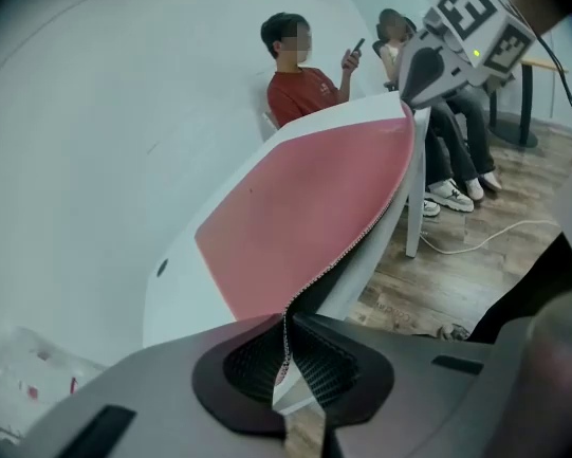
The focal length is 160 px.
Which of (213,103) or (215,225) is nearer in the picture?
(215,225)

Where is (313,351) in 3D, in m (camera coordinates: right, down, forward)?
(0.016, 0.070, 0.076)

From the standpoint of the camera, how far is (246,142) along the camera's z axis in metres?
0.751

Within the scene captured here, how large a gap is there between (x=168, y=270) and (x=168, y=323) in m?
0.192

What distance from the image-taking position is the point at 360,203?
0.519 feet

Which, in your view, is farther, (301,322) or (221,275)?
(221,275)

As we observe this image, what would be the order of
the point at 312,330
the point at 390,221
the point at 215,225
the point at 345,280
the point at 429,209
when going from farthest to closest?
the point at 429,209, the point at 215,225, the point at 390,221, the point at 345,280, the point at 312,330

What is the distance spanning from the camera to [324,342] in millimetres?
69

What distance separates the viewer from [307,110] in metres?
0.687

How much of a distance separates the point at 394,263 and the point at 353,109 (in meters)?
0.772

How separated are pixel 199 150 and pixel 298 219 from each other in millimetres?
669

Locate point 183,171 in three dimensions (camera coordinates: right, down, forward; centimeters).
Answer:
(-43.3, -24.8, 59.2)

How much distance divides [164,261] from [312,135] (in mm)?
582

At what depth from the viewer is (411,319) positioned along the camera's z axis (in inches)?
21.94

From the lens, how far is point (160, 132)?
496 millimetres

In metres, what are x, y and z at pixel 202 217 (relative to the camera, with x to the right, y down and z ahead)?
(-0.260, -0.039, 0.463)

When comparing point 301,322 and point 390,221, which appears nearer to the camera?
point 301,322

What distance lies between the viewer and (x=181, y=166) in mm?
583

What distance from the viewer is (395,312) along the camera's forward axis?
61.9 centimetres

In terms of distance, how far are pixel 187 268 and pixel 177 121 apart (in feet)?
2.091

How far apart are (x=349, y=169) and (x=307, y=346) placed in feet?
0.669

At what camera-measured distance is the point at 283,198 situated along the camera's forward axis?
24.6cm

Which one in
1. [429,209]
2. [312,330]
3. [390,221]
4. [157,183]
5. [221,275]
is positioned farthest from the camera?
[429,209]
